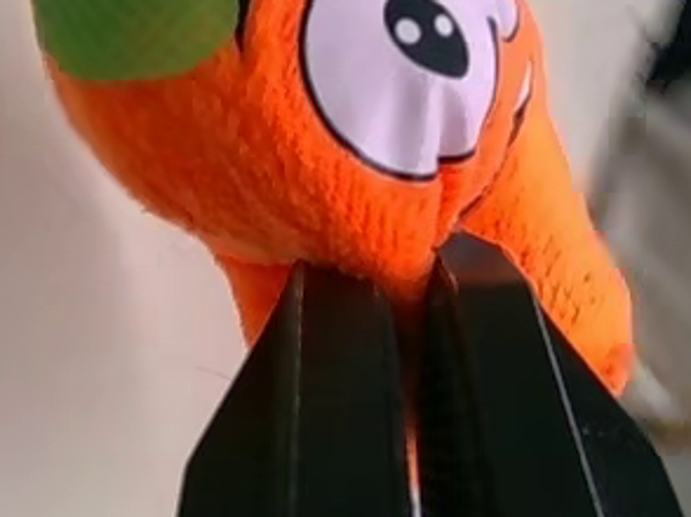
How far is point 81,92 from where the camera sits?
86 mm

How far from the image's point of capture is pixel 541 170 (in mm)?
114

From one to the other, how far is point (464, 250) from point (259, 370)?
25 mm

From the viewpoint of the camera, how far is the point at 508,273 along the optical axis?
0.281 feet

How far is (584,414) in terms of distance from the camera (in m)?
0.07

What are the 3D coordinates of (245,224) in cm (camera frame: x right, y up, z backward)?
(-0.9, 0.3, -8.6)

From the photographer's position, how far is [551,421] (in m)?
0.07

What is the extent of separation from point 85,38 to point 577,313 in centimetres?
6.9

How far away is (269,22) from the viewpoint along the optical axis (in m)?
0.08

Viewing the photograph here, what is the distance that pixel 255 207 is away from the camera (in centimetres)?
8.5

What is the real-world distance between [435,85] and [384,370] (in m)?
0.03

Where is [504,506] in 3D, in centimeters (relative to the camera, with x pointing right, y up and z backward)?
(1.0, -1.6, -6.3)

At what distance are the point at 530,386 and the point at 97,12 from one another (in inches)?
1.96

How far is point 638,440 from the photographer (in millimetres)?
70

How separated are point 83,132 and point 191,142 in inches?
0.52

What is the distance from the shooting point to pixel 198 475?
68 mm

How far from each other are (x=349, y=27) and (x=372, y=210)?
0.02 m

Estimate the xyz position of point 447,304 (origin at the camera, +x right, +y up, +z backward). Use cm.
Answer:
(0.9, -0.4, -8.1)
